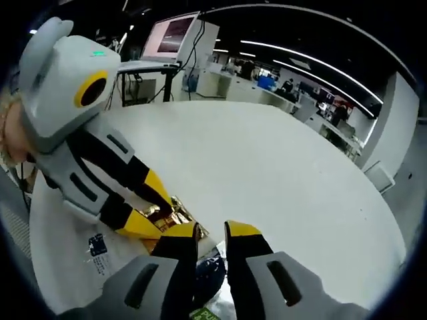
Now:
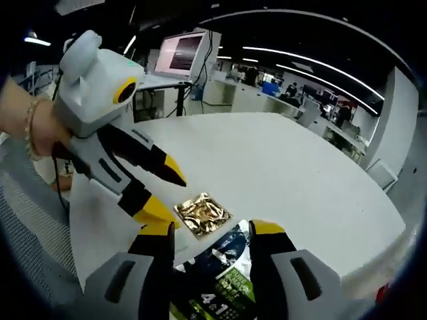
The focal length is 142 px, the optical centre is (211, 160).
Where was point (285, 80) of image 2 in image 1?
[281, 76]
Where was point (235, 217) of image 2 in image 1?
[212, 236]
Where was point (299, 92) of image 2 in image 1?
[295, 89]
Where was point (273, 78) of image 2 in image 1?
[269, 73]
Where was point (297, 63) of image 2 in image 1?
[295, 60]
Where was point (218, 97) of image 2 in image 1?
[212, 89]
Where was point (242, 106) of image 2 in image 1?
[236, 98]
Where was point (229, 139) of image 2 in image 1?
[216, 128]
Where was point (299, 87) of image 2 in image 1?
[295, 83]
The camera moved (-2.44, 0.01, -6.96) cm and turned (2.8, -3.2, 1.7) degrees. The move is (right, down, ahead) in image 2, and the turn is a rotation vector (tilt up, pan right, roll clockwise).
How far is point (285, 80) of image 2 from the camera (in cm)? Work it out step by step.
Match in image 1: (281, 76)
Lens distortion: too large to triangulate
Estimated depth ≈ 442.7 cm
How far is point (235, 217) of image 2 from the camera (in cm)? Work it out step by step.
Match in image 1: (212, 236)
Lens distortion: too large to triangulate
Estimated depth ≈ 20.7 cm
